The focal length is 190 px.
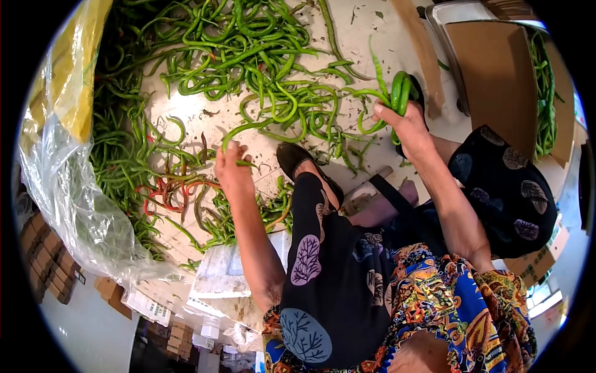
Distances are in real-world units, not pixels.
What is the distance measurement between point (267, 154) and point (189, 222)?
42.6cm

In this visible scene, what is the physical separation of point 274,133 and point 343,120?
17.9 cm

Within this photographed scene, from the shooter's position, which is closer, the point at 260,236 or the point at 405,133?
the point at 405,133

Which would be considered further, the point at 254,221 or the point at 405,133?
the point at 254,221

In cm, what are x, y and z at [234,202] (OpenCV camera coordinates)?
(-12.7, 2.6, 33.7)

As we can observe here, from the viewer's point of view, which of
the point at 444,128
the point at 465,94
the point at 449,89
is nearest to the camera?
the point at 465,94

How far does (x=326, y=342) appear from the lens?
117mm

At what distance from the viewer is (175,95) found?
0.38 m

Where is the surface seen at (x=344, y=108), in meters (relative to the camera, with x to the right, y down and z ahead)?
(0.103, -0.199, 0.441)

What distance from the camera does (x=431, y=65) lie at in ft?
1.18

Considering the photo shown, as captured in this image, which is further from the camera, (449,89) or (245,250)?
(449,89)

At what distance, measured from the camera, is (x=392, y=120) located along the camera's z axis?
0.854ft

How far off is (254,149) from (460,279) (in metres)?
0.52

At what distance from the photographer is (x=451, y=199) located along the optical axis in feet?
0.78

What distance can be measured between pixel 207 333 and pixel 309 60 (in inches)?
110.82

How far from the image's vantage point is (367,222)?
1.492 ft

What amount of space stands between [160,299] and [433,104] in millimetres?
2454

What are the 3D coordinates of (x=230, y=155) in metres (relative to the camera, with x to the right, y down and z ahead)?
(-0.137, -0.062, 0.333)

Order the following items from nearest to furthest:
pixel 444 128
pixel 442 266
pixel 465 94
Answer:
1. pixel 442 266
2. pixel 465 94
3. pixel 444 128

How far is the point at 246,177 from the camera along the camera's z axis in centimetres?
36.1

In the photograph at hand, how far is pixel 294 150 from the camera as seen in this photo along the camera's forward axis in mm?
478

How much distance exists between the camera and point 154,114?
388 millimetres

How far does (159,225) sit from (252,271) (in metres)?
0.59
